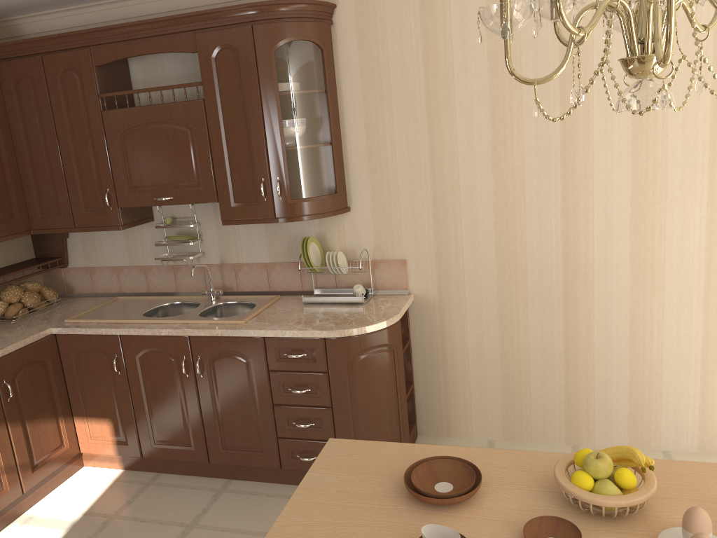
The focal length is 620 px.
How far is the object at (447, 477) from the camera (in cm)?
163.4
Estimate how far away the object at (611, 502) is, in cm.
153.3
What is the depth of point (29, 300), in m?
3.54
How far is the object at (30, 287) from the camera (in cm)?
366.1
